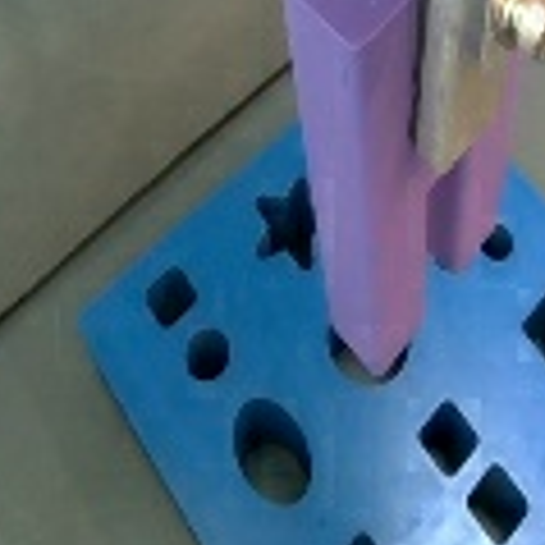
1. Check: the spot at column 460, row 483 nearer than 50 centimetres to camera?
yep
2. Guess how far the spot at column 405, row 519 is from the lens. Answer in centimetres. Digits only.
33.5
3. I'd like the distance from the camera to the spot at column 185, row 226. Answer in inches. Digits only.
15.9
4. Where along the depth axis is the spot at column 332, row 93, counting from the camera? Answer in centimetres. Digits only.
13.2
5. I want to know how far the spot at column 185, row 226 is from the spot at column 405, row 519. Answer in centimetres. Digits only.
16.8
